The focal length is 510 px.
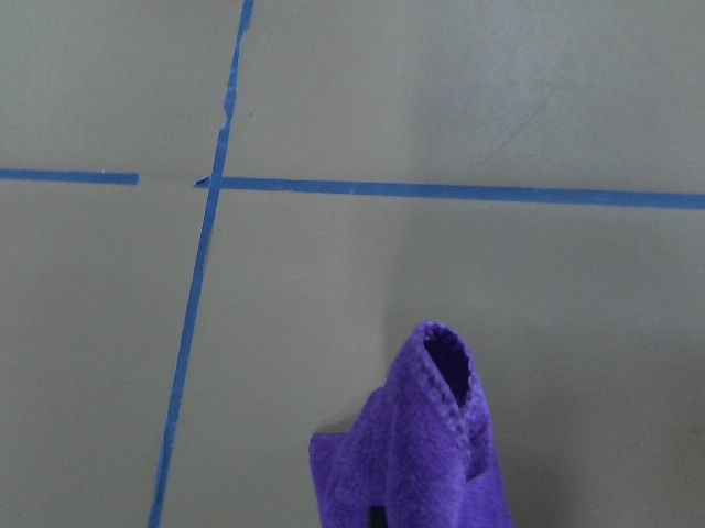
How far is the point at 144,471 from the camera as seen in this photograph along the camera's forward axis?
1.232 ft

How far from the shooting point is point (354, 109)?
38.4 centimetres

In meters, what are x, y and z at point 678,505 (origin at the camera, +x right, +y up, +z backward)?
(0.186, -0.140, -0.290)

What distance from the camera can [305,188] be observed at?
0.38m

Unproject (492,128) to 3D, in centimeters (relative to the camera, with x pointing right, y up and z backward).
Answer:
(9.7, 9.4, -35.5)

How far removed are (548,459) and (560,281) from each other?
111mm

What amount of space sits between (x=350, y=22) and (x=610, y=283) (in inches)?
10.64

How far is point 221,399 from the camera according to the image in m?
0.37

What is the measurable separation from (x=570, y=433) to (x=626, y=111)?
0.21 metres

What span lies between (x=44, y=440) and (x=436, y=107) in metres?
0.40

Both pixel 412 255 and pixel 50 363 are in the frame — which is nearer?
pixel 412 255

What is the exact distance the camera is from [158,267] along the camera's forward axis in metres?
0.40

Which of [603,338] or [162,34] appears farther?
[162,34]

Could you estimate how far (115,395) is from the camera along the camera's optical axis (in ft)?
1.29

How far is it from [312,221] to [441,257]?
0.323 ft

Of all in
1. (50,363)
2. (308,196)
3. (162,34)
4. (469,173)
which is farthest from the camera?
(162,34)

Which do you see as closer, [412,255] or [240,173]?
[412,255]

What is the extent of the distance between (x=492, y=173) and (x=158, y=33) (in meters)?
0.31

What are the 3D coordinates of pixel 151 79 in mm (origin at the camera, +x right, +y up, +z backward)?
(-173, 157, -436)

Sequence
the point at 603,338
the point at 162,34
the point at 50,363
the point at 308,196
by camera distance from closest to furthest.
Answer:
1. the point at 603,338
2. the point at 308,196
3. the point at 50,363
4. the point at 162,34

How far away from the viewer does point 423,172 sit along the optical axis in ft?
1.19

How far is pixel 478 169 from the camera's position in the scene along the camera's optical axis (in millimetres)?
352

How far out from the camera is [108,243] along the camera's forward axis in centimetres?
41.8
